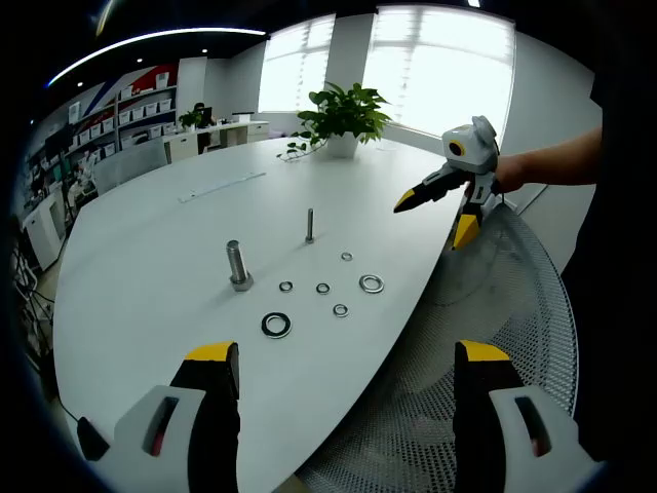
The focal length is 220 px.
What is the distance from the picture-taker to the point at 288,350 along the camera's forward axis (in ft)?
0.672

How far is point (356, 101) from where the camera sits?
29.52 inches

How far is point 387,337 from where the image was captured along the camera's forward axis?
0.227 meters

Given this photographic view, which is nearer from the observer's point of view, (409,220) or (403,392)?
(403,392)

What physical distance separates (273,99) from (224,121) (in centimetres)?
111.0

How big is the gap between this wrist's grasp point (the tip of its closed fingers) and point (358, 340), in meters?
0.115

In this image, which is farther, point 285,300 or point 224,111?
point 224,111

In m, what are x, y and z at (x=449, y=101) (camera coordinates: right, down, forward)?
(1.241, -1.689, 1.776)

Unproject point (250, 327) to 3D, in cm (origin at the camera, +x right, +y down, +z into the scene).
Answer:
(-9.9, 8.6, 22.2)

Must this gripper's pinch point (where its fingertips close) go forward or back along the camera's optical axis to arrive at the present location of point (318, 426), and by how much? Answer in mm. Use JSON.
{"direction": "forward", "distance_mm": 29}

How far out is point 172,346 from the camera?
17.9 centimetres

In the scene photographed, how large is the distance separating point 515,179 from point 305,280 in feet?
1.205

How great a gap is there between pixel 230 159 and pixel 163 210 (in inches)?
16.95

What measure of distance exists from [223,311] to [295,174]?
49.7 centimetres

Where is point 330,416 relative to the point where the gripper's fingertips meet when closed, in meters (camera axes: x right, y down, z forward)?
(-0.011, 0.089, 0.038)

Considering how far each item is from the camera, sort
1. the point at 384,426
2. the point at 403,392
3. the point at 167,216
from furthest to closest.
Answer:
the point at 167,216 → the point at 403,392 → the point at 384,426

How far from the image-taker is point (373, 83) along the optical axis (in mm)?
2132

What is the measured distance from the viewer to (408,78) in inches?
73.56

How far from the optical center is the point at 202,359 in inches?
3.11

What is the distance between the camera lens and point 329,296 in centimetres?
26.8

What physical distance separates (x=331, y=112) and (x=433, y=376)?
3.043 ft

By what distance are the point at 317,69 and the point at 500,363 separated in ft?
12.331

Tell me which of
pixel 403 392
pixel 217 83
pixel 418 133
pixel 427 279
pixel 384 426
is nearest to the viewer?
pixel 384 426

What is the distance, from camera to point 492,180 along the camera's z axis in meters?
0.243

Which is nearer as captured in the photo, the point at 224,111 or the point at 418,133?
the point at 418,133

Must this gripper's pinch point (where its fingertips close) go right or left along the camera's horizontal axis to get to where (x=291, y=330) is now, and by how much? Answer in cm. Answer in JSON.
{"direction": "left", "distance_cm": 5.6}

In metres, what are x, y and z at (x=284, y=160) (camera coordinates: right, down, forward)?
(-0.199, -0.336, 0.739)
